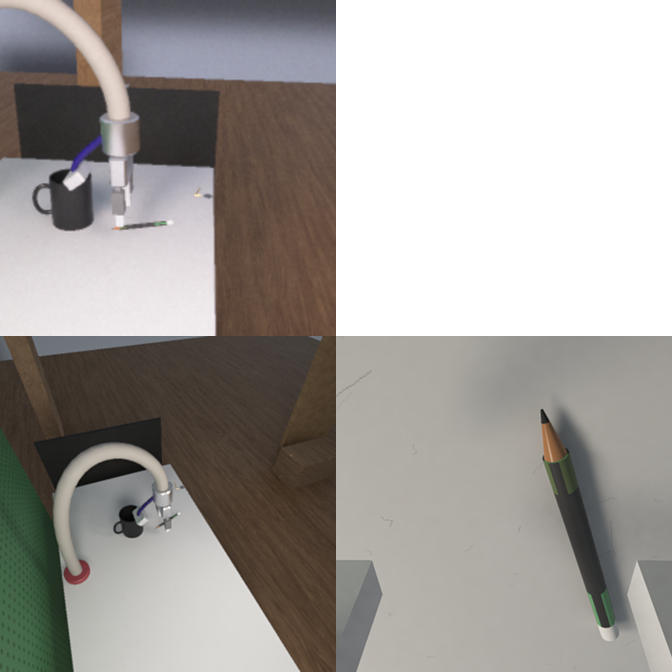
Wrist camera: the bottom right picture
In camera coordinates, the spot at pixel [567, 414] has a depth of 0.126 meters.
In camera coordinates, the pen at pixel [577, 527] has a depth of 0.145 meters.
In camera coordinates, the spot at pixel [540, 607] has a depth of 0.191 meters.
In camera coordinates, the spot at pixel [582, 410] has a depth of 0.126 meters.
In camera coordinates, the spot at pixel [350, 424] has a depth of 0.128 meters.
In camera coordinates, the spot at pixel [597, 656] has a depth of 0.221 meters.
